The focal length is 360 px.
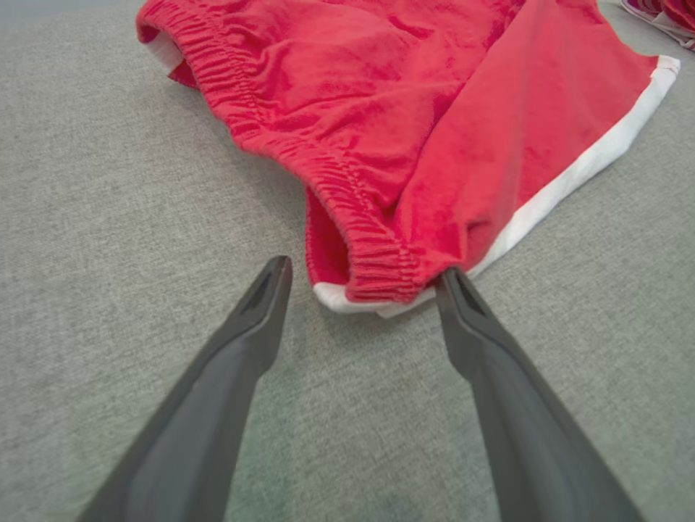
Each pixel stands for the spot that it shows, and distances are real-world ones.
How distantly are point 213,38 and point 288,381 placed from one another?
0.131 metres

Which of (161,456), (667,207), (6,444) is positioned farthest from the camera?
(667,207)

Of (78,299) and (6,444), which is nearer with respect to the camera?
(6,444)

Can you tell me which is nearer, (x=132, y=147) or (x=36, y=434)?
(x=36, y=434)

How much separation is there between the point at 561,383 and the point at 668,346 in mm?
54

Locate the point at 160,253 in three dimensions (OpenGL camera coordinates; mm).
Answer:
(-67, 3, -126)

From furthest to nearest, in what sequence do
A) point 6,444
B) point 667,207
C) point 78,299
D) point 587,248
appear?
point 667,207, point 587,248, point 78,299, point 6,444

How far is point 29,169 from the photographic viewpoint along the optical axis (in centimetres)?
14.3

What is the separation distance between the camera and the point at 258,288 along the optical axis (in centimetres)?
9.1

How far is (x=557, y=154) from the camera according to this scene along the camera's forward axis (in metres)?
0.161

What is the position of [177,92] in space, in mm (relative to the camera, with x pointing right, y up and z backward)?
(-89, 88, -181)

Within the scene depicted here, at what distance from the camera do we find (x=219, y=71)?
0.132 meters

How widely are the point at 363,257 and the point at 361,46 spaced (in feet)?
0.375

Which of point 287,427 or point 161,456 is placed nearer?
point 161,456

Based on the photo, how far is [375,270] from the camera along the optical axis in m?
0.097

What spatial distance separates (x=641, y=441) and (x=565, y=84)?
0.537ft

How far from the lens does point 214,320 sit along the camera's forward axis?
11.6cm

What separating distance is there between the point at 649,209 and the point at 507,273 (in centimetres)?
9.6

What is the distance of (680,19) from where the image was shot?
294 millimetres

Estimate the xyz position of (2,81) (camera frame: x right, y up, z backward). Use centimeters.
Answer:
(-18.8, 9.7, -18.0)

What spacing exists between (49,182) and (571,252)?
0.217m

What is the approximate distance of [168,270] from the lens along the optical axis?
123 mm

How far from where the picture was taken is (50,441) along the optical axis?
0.094 m
